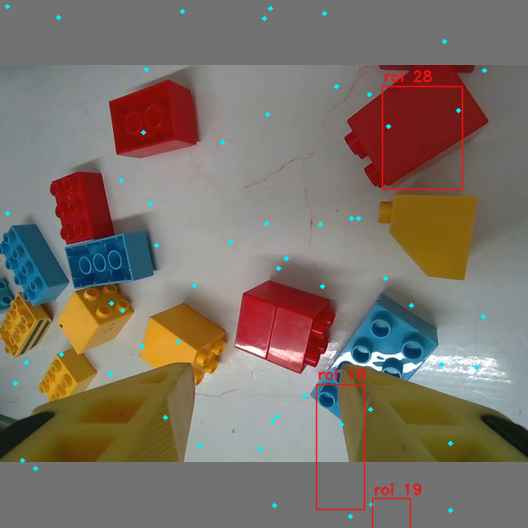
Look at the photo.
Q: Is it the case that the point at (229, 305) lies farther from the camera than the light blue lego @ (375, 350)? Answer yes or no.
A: yes
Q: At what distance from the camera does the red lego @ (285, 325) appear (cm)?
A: approximately 15.7 centimeters
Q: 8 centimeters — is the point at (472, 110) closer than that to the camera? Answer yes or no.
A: no
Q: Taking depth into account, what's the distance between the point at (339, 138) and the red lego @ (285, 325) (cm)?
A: approximately 9.7 centimeters
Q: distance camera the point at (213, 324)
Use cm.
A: approximately 21.3 centimeters
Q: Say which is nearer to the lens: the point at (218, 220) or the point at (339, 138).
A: the point at (339, 138)
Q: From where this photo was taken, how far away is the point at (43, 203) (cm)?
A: approximately 27.6 centimeters
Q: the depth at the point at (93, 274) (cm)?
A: approximately 23.6 centimeters
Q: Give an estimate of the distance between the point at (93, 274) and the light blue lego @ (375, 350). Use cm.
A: approximately 19.9 centimeters
